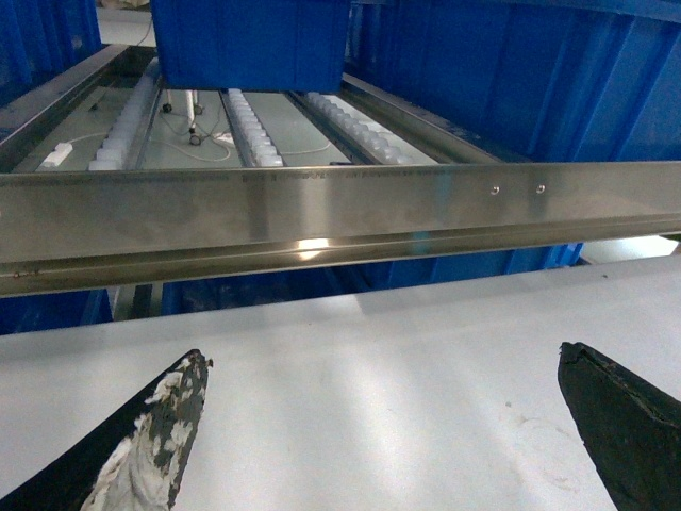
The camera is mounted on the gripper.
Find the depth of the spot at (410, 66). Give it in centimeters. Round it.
72 cm

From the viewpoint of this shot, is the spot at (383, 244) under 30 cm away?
no

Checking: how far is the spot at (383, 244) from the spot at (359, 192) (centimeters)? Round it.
7 cm

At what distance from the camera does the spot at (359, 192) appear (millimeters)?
366 mm

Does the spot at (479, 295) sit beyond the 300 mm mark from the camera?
yes

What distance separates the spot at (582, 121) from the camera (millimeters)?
438 mm

